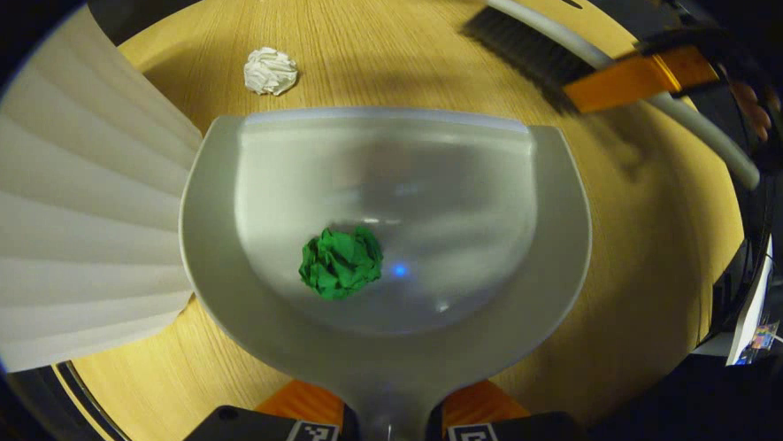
Question: Judging by the image, how wide do you think the crumpled green paper ball near (341,261) is? A rough figure will do. Write numbers in words.
Answer: Two inches.

Question: Find the depth of the crumpled green paper ball near (341,261). A rough figure will do. Write numbers in words.
Answer: Six inches.

